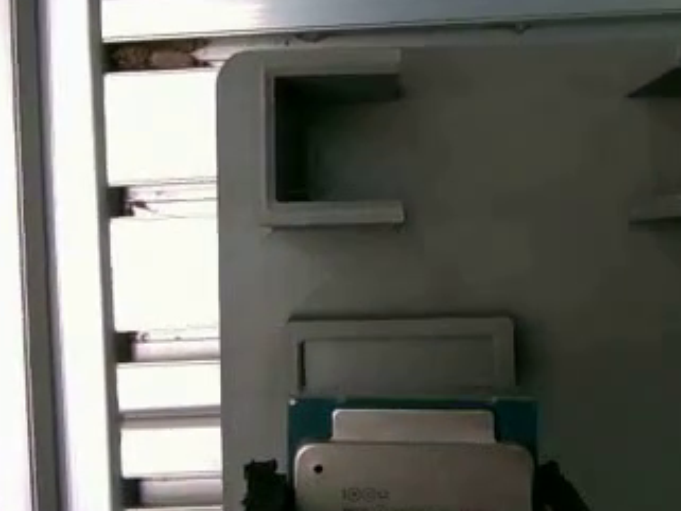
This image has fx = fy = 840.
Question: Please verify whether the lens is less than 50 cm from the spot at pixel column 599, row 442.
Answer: Yes

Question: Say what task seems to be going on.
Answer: Moving or placing a computer processor

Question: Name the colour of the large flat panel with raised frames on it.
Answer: Grey

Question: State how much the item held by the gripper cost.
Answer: Can't tell from the photo

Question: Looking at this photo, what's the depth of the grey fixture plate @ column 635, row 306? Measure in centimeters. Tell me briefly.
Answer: Close to 21.9 cm.

